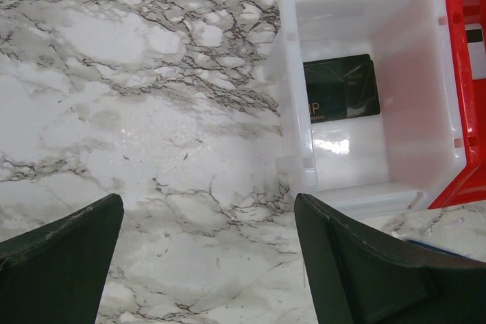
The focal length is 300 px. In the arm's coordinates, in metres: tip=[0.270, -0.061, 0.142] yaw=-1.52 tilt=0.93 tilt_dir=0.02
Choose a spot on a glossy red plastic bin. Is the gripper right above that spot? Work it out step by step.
Glossy red plastic bin: at (482, 183)
Where the gripper would land: (209, 190)
Offset right in the picture ≈ 0.227 m
Offset up in the picture ≈ 0.007 m
Picture right, in the arm's axes = (cos(yaw), sin(yaw)) = (cos(-1.52), sin(-1.52)) = (0.051, -0.999)
Picture up, in the arm's axes = (-sin(yaw), cos(yaw)) = (0.999, 0.051)
Move = offset right × picture right + offset up × picture up = 0.227 × (0.051, -0.999) + 0.007 × (0.999, 0.051) = (0.019, -0.226) m
Target = tip + move = (0.270, -0.061) + (0.019, -0.226) = (0.289, -0.287) m
Distance to move = √(0.019² + (-0.226)²) = 0.227 m
Lined up (within 0.02 m)? 0.227 ≥ 0.02, so no
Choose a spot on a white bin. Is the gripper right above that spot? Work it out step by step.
White bin: at (378, 163)
Where the gripper would land: (209, 190)
Offset right in the picture ≈ 0.163 m
Offset up in the picture ≈ 0.026 m
Picture right, in the arm's axes = (cos(yaw), sin(yaw)) = (cos(-1.52), sin(-1.52)) = (0.051, -0.999)
Picture up, in the arm's axes = (-sin(yaw), cos(yaw)) = (0.999, 0.051)
Move = offset right × picture right + offset up × picture up = 0.163 × (0.051, -0.999) + 0.026 × (0.999, 0.051) = (0.034, -0.162) m
Target = tip + move = (0.270, -0.061) + (0.034, -0.162) = (0.304, -0.223) m
Distance to move = √(0.034² + (-0.162)²) = 0.166 m
Lined up (within 0.02 m)? 0.166 ≥ 0.02, so no
